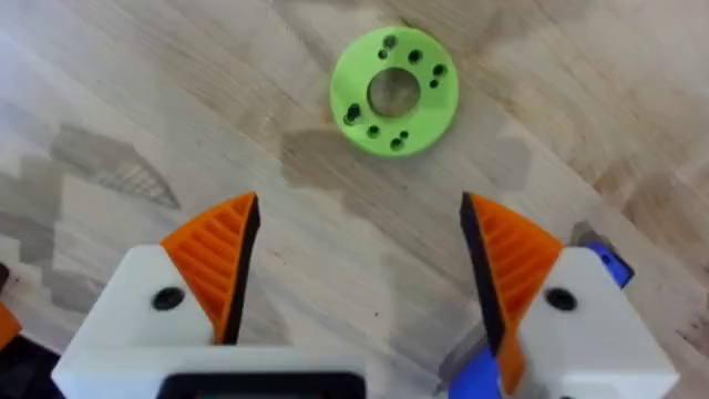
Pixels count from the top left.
Compute the depth of the spot at (586, 356) in camera coordinates. Answer in inches. Round it. Leave out the unit.
=> 4
Given 20 inches, is the spot at (99, 95) nearer the camera than that? True or false?
=> True.
depth from camera for the spot at (20, 225)
Answer in inches. Round it. Leave out the unit.
=> 14
the depth at the spot at (602, 159)? Answer in inches. Round it. Leave out the unit.
=> 12
what depth is the spot at (28, 202) at
Answer in inches. Round it. Leave out the unit.
=> 13
i need the depth for the spot at (639, 161)
Answer in inches. Round it. Leave out the unit.
=> 12
